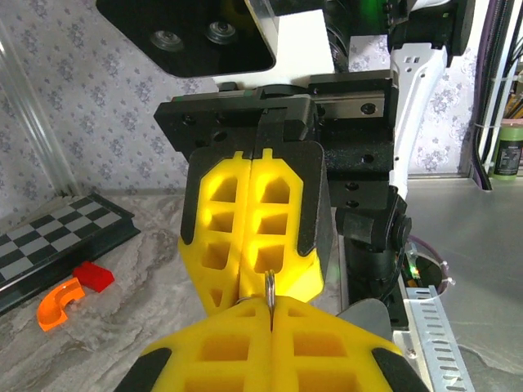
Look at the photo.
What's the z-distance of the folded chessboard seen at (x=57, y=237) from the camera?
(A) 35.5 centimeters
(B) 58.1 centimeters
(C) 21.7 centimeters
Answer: B
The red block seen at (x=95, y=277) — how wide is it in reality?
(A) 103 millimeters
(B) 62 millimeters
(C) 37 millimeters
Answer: C
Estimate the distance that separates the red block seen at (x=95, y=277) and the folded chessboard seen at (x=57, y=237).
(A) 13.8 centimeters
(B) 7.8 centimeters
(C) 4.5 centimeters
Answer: A
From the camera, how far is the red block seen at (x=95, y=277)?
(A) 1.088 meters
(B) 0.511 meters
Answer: B
